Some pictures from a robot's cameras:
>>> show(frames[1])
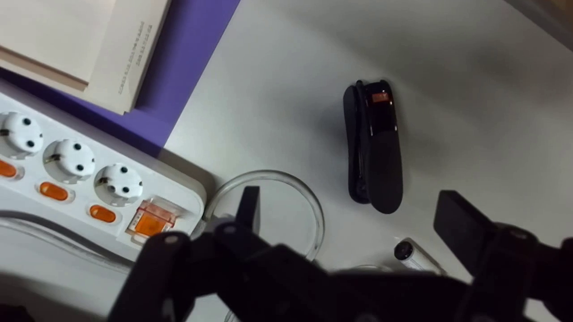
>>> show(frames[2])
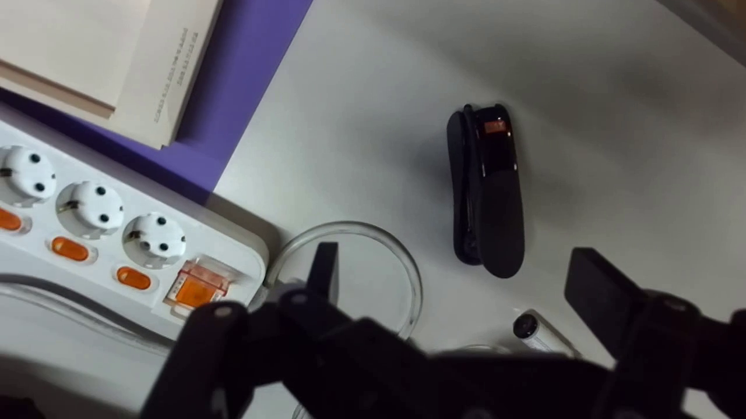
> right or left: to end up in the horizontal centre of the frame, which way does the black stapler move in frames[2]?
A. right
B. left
B. left
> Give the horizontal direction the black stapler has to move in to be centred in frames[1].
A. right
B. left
B. left
